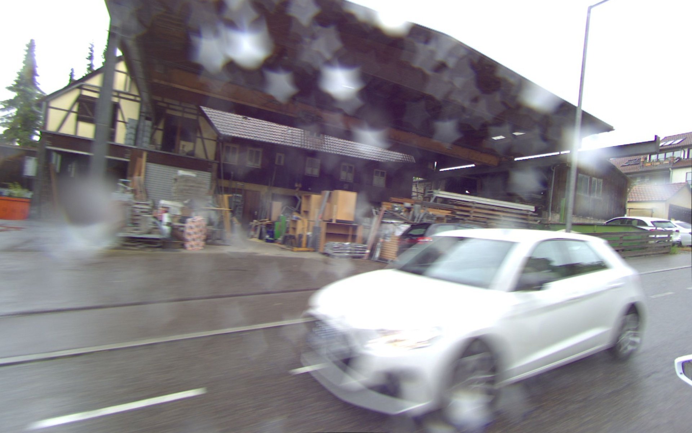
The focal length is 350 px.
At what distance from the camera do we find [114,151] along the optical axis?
1864 centimetres

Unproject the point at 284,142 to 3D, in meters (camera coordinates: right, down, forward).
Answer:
(-4.44, -5.11, 24.64)

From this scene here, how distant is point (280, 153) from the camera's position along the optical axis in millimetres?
24982

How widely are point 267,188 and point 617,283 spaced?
2269 cm

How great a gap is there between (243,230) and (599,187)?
75.0 ft

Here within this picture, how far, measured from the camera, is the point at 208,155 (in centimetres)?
2072

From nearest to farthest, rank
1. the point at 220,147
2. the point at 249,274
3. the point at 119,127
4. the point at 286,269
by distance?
1. the point at 249,274
2. the point at 286,269
3. the point at 119,127
4. the point at 220,147

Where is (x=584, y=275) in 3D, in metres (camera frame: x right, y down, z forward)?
(2.24, 0.51, 3.37)

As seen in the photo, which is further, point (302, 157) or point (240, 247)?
point (302, 157)

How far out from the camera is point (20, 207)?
1737 centimetres

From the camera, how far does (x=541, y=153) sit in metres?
21.1

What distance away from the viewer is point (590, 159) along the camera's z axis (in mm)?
22793

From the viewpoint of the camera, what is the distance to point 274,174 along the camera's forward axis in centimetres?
2487

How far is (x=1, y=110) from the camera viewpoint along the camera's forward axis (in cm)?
2693

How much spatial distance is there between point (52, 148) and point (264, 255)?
19.8m

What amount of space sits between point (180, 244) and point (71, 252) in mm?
2986

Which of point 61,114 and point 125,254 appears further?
point 61,114

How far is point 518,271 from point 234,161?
2302 cm

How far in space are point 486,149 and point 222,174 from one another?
17.7 metres

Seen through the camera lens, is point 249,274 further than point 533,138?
No

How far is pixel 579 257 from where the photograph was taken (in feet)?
12.8

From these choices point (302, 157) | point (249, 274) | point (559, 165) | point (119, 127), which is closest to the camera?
point (249, 274)

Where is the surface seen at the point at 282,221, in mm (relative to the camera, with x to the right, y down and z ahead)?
(-3266, 131, 17415)
